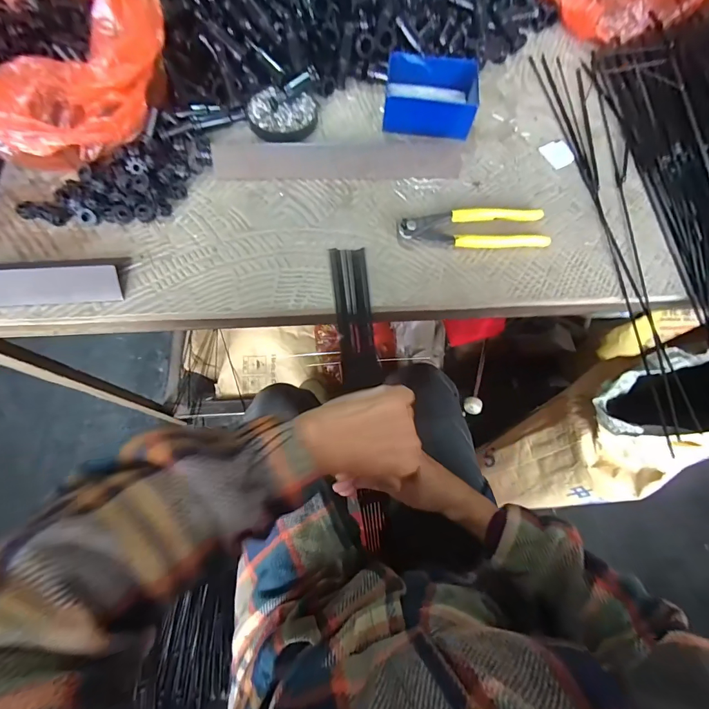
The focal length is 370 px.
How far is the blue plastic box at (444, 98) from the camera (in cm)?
45.2
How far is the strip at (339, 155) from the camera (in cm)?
44.0
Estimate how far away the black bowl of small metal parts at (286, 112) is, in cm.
44.8
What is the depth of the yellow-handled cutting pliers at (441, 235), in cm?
40.6
